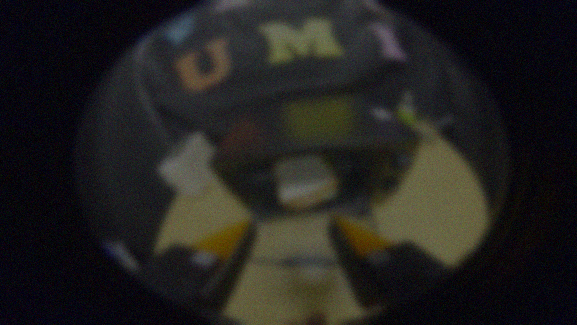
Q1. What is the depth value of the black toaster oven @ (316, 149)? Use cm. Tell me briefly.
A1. I'd say 16.7 cm.

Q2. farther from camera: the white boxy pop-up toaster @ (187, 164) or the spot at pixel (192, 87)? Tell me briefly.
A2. The spot at pixel (192, 87), by depth.

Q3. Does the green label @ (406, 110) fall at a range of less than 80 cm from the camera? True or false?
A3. True

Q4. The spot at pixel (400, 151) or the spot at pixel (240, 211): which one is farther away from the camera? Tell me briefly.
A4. The more distant is the spot at pixel (240, 211).

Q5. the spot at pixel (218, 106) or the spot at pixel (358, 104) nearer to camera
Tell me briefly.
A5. Going with the spot at pixel (358, 104).

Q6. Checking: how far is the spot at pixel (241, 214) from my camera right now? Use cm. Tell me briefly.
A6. The spot at pixel (241, 214) sits about 31.8 cm away.

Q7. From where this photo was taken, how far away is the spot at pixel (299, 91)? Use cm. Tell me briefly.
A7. That's 54.0 cm.

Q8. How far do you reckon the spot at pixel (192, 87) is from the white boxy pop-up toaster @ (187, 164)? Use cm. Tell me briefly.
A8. It comes to 46.1 cm.

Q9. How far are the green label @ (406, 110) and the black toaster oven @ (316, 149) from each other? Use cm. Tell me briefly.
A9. About 38.3 cm apart.

